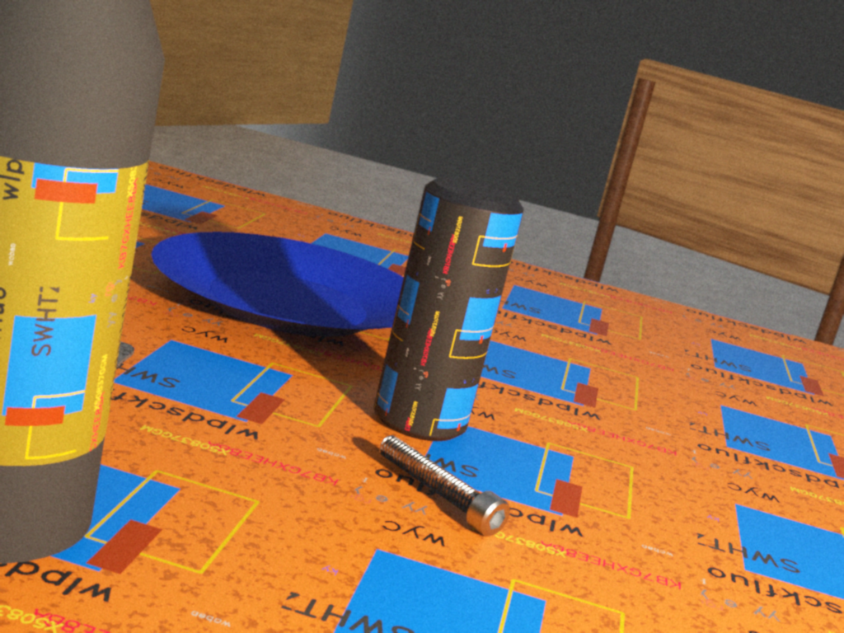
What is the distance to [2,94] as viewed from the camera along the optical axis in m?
0.37

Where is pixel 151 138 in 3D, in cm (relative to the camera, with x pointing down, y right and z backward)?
(-6.3, -9.7, -41.9)

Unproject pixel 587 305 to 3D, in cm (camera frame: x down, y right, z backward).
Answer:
(-0.9, 13.6, -96.9)

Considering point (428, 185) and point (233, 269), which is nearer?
point (428, 185)

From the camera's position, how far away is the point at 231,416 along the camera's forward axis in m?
0.60

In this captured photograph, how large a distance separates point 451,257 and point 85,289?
0.23 meters

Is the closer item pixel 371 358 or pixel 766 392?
pixel 371 358

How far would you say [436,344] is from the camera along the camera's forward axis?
1.995 ft

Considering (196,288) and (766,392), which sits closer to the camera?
(196,288)

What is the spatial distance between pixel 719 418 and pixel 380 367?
0.755 feet

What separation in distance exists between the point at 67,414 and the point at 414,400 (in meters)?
0.23

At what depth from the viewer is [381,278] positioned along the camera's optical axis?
0.85 meters

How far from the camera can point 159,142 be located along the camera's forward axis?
4.56 meters

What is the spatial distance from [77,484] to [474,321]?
23.7cm

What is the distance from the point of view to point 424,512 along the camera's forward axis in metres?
0.55

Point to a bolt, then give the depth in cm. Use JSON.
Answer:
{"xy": [451, 489], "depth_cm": 55.2}

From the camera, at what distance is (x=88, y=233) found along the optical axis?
0.40 meters

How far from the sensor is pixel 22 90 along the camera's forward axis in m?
0.37

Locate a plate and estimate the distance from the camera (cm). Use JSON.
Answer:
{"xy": [283, 282], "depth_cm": 82.5}
